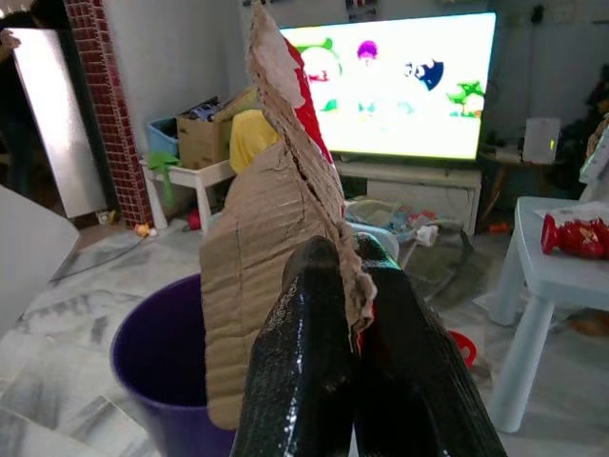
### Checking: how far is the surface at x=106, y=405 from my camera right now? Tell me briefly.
Looks like 109.5 cm.

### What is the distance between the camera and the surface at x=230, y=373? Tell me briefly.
About 13.6 cm from the camera.

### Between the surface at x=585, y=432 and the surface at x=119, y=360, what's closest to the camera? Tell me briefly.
That's the surface at x=119, y=360.

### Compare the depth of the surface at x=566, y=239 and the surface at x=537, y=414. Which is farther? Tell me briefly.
My answer is the surface at x=537, y=414.

